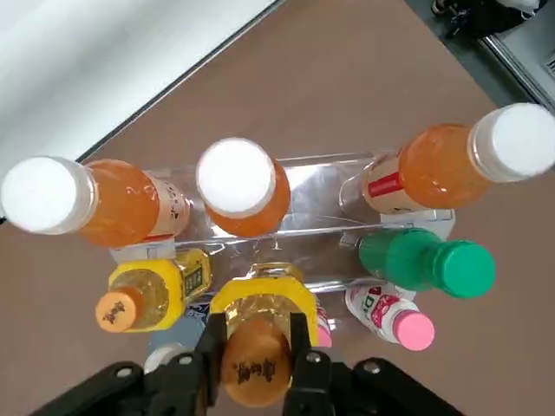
The 3D distance between the green bottle @ (x=425, y=260) and the tray @ (x=321, y=196) comes to 4.9 inches.
Subtracting the depth of the green bottle @ (x=425, y=260) from that of pixel (x=393, y=254) gives 2.1 inches.
Measured from the camera, the yellow drink @ (x=260, y=302) is 6.8 inches away.
The depth at pixel (x=331, y=283) is 19.8 inches.
In this image, the depth of the tray @ (x=321, y=196) is roughly 14.2 inches.
In camera coordinates, pixel (x=233, y=351) has a depth of 5.2 inches.
Measured from the camera, the closer of pixel (x=528, y=399) and pixel (x=487, y=68) is pixel (x=528, y=399).
